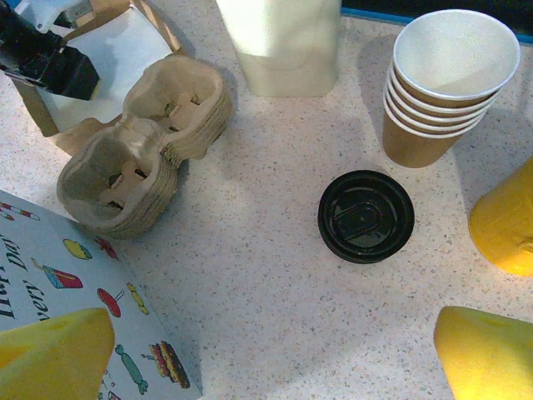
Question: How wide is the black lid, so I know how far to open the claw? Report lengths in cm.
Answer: About 9.0 cm across.

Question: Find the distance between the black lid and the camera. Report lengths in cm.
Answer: It's about 32.9 cm away.

